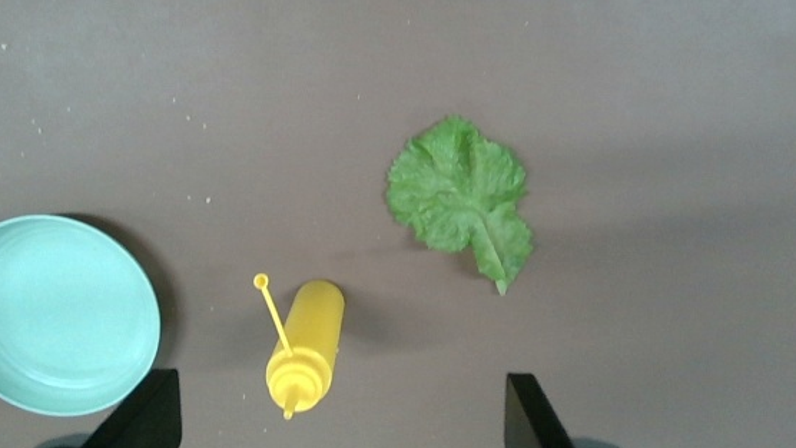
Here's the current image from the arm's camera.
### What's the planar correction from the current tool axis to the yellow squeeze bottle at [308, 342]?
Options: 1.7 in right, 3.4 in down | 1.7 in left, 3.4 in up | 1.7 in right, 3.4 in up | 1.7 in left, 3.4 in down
1.7 in left, 3.4 in down

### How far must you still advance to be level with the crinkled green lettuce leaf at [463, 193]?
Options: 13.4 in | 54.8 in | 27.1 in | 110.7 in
13.4 in

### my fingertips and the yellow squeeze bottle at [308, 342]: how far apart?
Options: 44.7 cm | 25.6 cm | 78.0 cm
25.6 cm

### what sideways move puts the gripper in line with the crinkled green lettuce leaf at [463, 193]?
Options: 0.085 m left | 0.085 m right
0.085 m right

